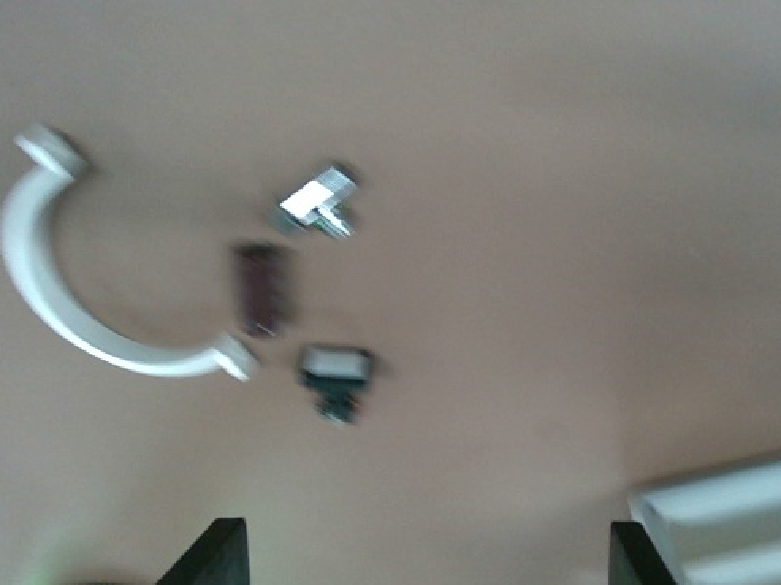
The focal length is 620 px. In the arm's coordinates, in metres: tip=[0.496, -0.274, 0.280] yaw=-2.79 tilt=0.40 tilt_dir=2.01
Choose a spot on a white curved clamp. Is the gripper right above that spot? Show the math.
White curved clamp: pixel (67, 294)
Where the gripper would land: (434, 215)
Gap right in the picture ≈ -0.266 m
Gap up in the picture ≈ -0.048 m
Picture right, in the arm's axes = (cos(yaw), sin(yaw)) = (cos(-2.79), sin(-2.79)) = (-0.939, -0.344)
Picture up, in the arm's axes = (-sin(yaw), cos(yaw)) = (0.344, -0.939)
Move = gap right * picture right + gap up * picture up = -0.266 * (-0.939, -0.344) + (-0.048) * (0.344, -0.939) = (0.233, 0.137) m
Goal = tip + move = (0.496, -0.274) + (0.233, 0.137) = (0.729, -0.137) m
Length of the move = sqrt(0.233^2 + 0.137^2) = 0.270 m
Lined up (within 0.02 m)? 0.270 >= 0.02, so no
